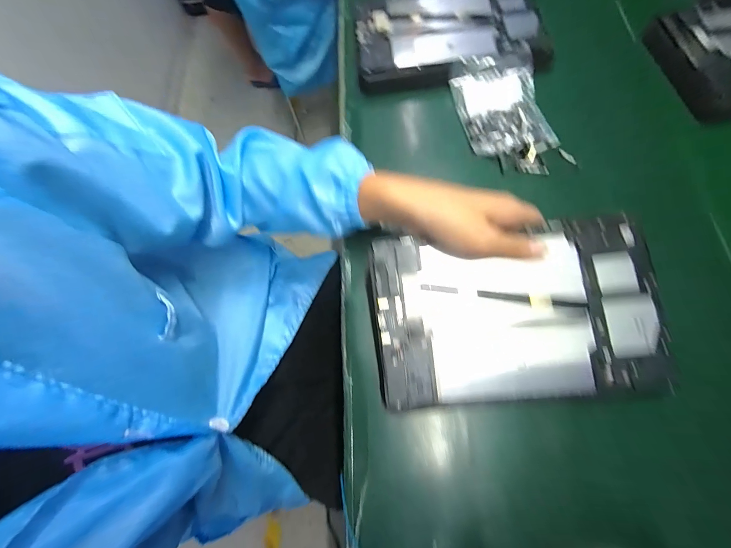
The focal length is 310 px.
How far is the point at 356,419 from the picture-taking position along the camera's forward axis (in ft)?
0.987

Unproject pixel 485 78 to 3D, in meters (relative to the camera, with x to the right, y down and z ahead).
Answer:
(0.154, -0.251, 0.398)

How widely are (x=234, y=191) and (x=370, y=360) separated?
0.221m

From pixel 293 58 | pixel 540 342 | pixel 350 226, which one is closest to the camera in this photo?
pixel 540 342

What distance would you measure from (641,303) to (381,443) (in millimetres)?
260

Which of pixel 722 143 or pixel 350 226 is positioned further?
pixel 722 143

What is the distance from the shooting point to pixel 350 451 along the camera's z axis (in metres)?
0.289

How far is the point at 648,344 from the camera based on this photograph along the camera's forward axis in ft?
0.857

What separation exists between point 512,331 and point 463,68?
0.335 m

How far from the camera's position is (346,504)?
275mm

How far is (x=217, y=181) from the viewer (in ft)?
0.993

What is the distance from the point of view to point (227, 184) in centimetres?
30.9

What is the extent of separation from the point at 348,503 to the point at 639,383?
266 mm

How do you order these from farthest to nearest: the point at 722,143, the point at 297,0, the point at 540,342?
the point at 297,0
the point at 722,143
the point at 540,342

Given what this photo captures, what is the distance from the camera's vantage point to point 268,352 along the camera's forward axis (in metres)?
0.397

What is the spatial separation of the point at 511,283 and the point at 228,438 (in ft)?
1.078

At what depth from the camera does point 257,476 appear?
14.62 inches

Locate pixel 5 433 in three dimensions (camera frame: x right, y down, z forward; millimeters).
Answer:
(-172, 76, 148)

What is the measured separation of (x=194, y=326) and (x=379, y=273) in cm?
18.7

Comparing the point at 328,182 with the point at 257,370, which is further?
the point at 257,370

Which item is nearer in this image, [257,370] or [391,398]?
[391,398]

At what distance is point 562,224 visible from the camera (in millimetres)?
283

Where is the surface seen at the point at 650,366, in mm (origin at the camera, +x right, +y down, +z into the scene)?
(237, 77, 258)
